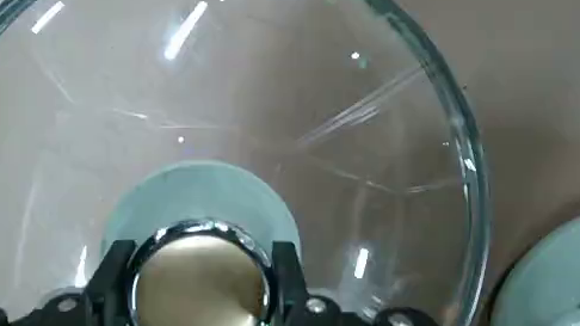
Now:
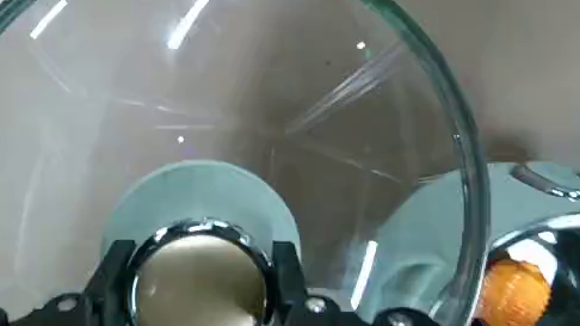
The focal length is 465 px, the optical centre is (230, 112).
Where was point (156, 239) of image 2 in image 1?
moved
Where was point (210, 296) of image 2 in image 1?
moved
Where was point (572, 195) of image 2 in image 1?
out of view
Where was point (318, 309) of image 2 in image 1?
on the gripper
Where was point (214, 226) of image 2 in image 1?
moved
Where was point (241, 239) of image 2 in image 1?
moved
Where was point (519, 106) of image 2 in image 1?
out of view
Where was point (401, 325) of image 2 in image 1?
on the gripper
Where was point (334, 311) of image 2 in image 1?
on the gripper
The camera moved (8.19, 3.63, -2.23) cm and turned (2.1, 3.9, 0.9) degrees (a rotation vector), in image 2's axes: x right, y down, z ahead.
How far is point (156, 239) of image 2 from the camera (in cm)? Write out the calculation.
Same point in image 1: it moved, so can't triangulate
Depth ≈ 12.8 cm
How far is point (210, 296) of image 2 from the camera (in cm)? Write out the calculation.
Same point in image 1: it moved, so can't triangulate
Depth ≈ 12.6 cm
